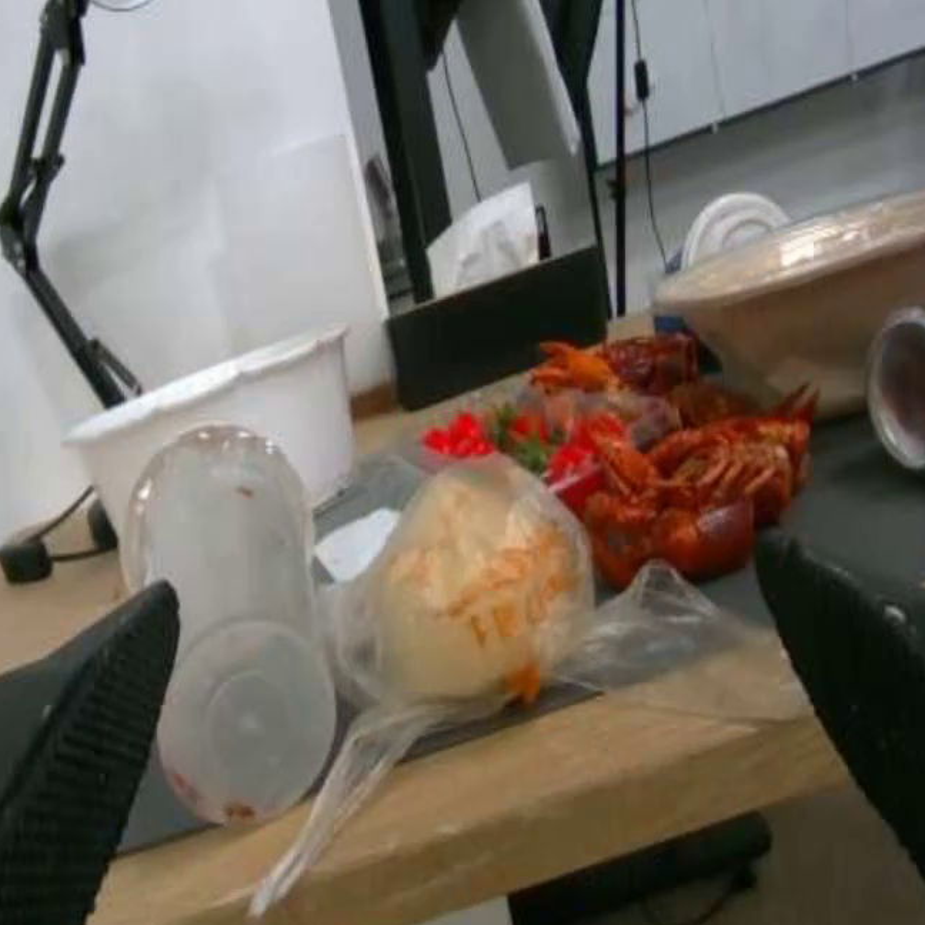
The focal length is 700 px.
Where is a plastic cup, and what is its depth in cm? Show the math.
Location: (219, 520)
Opposite edges: (201, 427), (253, 819)
Apparent span = √((253 − 201)² + (819 − 427)²) = 395 px
Real span ≈ 14.4 cm
Depth = focal length × real span / apparent span = 700 × 14.4 / 395 = 25.5 cm
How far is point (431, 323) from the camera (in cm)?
70.1
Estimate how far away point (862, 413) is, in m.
0.355
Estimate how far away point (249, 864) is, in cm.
21.5
